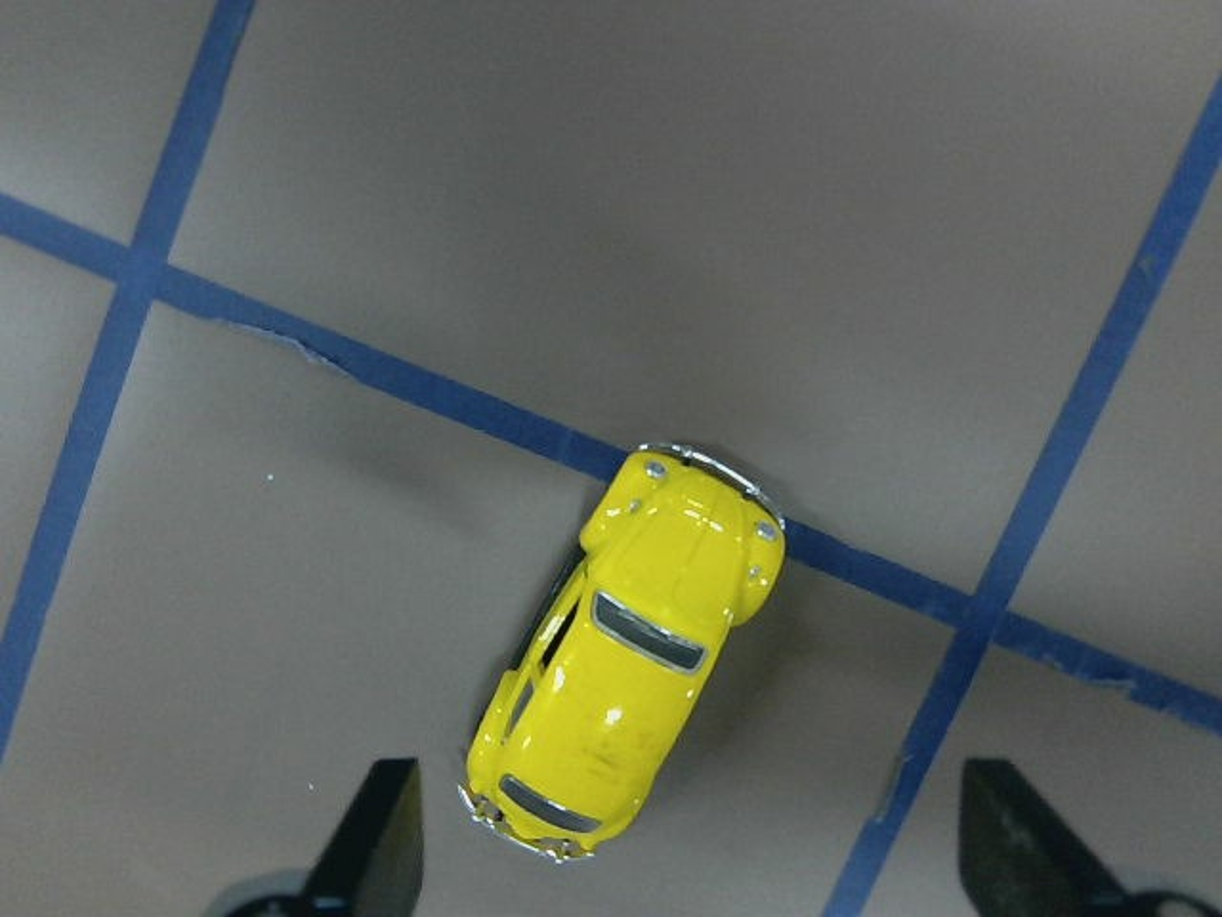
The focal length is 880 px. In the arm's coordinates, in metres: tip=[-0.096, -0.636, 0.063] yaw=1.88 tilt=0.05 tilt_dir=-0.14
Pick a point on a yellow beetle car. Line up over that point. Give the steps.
Yellow beetle car: at (676, 562)
Where the gripper would land: (673, 680)
Gap right in the picture ≈ 0.001 m
Gap up in the picture ≈ 0.027 m
Picture right, in the arm's axes = (cos(yaw), sin(yaw)) = (cos(1.88), sin(1.88)) = (-0.304, 0.953)
Picture up, in the arm's axes = (-sin(yaw), cos(yaw)) = (-0.953, -0.304)
Move = gap right · picture right + gap up · picture up = 0.001 · (-0.304, 0.953) + 0.027 · (-0.953, -0.304) = (-0.026, -0.007) m
New position = tip + move = (-0.096, -0.636) + (-0.026, -0.007) = (-0.122, -0.643) m
Distance to move = √((-0.026)² + (-0.007)²) = 0.027 m
Lined up already (within 0.02 m)? 0.027 ≥ 0.02, so no
